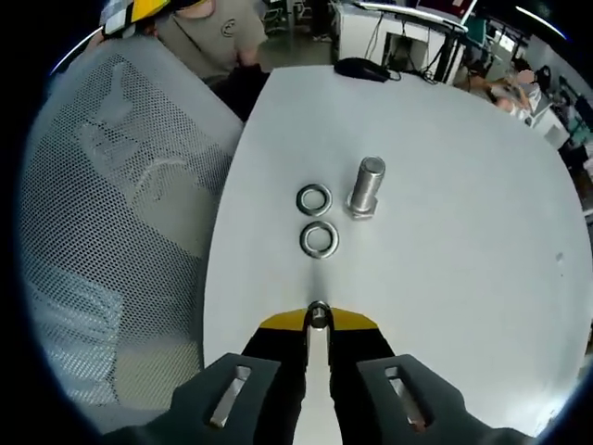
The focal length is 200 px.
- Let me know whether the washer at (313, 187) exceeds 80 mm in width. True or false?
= False
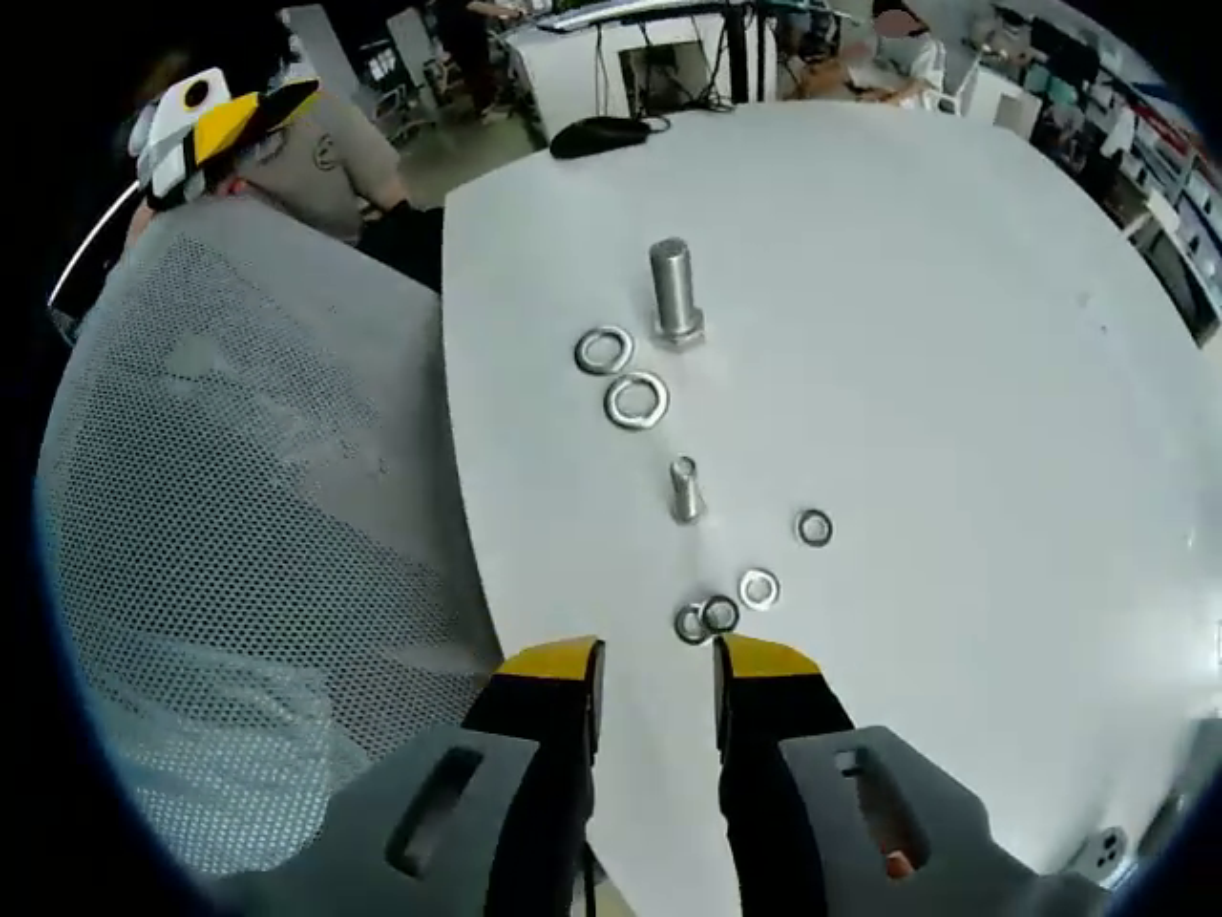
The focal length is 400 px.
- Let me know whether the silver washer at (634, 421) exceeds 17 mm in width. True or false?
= True
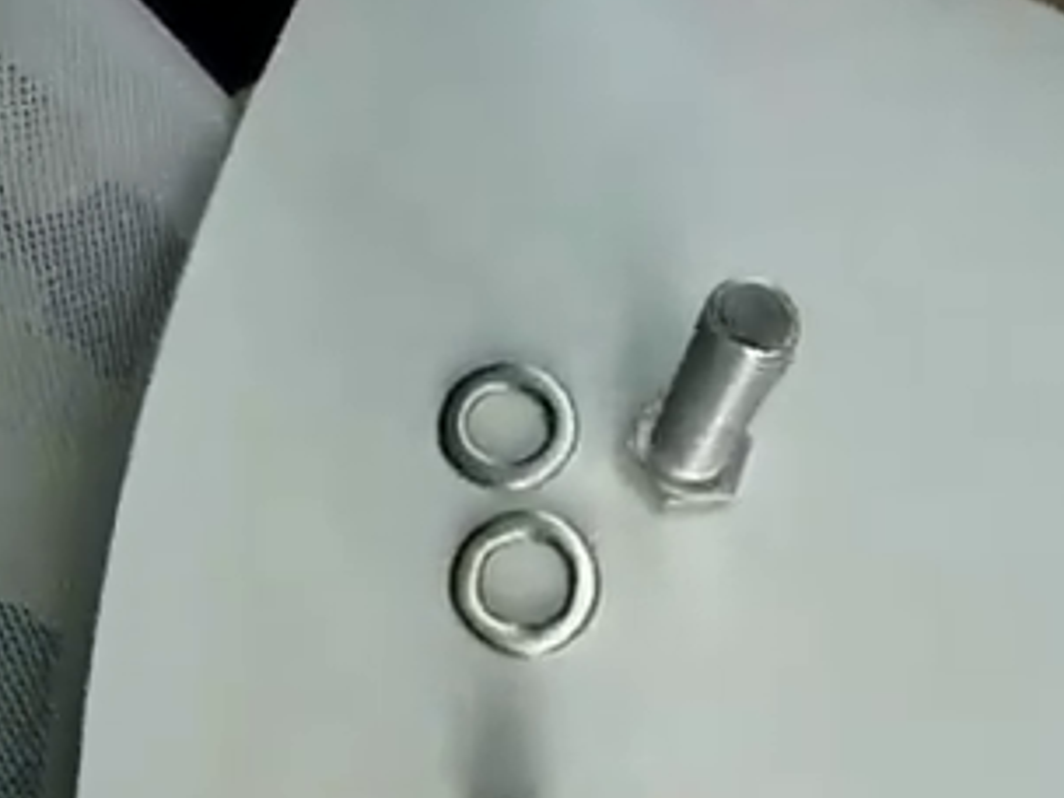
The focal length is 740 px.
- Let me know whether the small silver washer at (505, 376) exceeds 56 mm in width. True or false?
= False
